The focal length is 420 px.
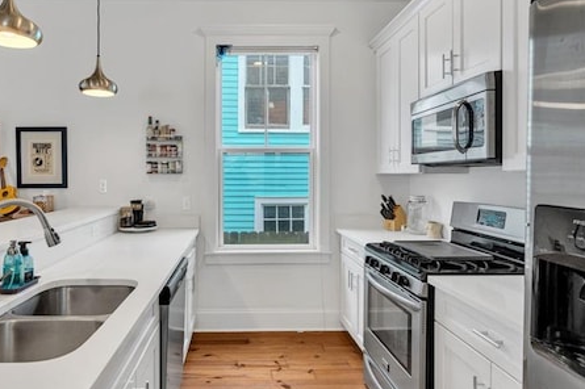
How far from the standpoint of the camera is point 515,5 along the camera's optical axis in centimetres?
188

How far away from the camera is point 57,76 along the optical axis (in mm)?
3353

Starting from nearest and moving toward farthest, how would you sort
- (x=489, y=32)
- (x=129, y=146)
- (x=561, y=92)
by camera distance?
1. (x=561, y=92)
2. (x=489, y=32)
3. (x=129, y=146)

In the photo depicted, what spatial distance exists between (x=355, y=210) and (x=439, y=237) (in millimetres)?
785

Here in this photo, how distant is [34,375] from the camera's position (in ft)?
2.94

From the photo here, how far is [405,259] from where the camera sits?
7.24 feet

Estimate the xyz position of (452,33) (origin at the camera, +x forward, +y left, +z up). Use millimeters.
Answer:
(2377, -866, 887)

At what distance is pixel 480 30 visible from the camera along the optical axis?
6.96 feet

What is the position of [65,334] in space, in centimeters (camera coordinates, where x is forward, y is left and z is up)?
(136, 79, -48)

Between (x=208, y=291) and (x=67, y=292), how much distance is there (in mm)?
1904

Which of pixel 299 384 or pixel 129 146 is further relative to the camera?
pixel 129 146

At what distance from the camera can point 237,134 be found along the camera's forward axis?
3.63m

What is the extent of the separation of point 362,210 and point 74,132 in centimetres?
258

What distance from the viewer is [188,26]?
3.45 m

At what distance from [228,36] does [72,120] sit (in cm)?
153

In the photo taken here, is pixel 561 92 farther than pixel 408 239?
No

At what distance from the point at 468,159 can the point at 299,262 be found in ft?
6.06

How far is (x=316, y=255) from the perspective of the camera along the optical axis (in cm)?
367

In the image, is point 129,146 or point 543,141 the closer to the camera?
point 543,141

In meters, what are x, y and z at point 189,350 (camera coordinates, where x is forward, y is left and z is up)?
(3.19, 0.80, -1.20)

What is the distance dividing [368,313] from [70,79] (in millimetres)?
3026

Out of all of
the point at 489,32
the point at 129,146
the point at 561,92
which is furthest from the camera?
the point at 129,146

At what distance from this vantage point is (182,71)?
3.46 metres
